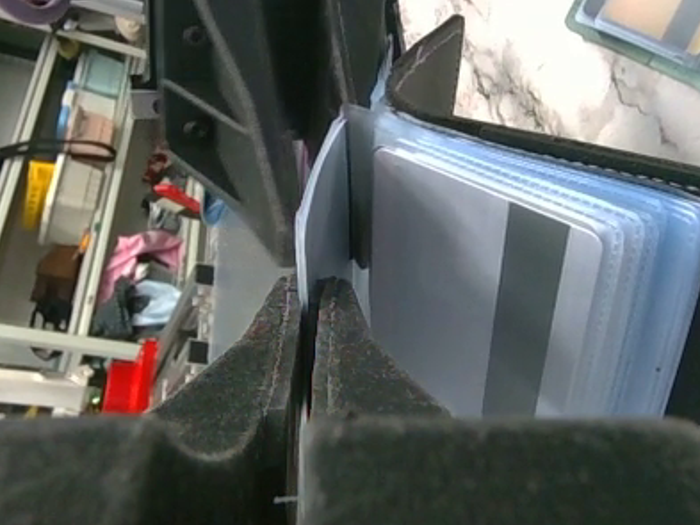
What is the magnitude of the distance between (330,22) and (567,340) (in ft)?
0.360

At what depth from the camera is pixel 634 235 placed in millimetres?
109

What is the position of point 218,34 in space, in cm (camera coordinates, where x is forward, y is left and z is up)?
(17.3, 3.4, 5.8)

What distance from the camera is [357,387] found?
9.0 cm

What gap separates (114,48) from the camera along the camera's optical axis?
2776 mm

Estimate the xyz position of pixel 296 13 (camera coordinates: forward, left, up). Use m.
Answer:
(0.198, 0.016, 0.073)

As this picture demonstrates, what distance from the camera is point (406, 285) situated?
0.494 ft

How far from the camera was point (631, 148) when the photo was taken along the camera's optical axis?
26.8cm

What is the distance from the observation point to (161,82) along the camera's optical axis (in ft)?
0.685

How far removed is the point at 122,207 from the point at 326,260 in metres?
2.514

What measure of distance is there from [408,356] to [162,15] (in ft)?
0.399

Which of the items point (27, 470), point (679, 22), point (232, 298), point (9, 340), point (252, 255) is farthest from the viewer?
point (9, 340)

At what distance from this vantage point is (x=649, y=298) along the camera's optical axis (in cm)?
11.3

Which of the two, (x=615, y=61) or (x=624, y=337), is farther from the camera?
(x=615, y=61)

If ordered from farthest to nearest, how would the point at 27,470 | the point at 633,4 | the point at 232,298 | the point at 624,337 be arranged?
1. the point at 232,298
2. the point at 633,4
3. the point at 624,337
4. the point at 27,470

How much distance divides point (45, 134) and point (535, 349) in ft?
9.027

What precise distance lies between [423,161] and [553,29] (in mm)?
227

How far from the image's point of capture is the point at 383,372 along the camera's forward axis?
9.5 centimetres

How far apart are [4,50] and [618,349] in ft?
10.441

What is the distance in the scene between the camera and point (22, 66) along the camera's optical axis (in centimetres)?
278.9

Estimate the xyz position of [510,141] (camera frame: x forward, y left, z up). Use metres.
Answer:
(0.132, -0.031, 0.023)

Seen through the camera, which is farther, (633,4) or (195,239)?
(195,239)
